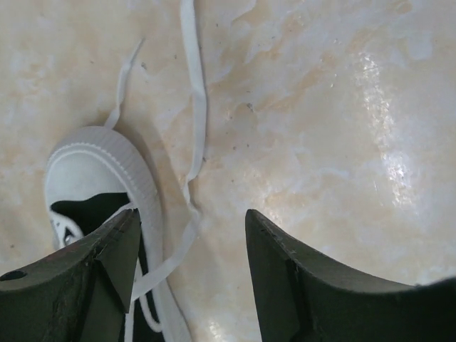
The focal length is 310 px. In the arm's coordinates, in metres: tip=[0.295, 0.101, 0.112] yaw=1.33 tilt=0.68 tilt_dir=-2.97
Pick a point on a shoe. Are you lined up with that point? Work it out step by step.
Shoe: at (98, 176)
Where the gripper would land if it went straight down: (229, 171)
Offset right in the image ~ -0.086 m
Offset up in the image ~ -0.001 m
Image right, in the arm's axes = (cos(yaw), sin(yaw)) = (cos(1.33), sin(1.33)) = (0.238, 0.971)
Image up, in the arm's axes = (-sin(yaw), cos(yaw)) = (-0.971, 0.238)
Move = offset right * image right + offset up * image up = -0.086 * (0.238, 0.971) + (-0.001) * (-0.971, 0.238) = (-0.019, -0.084) m
Goal = tip + move = (0.295, 0.101) + (-0.019, -0.084) = (0.276, 0.017) m
Distance to move = sqrt((-0.019)**2 + (-0.084)**2) = 0.086 m
Lined up (within 0.02 m)? 0.086 >= 0.02, so no
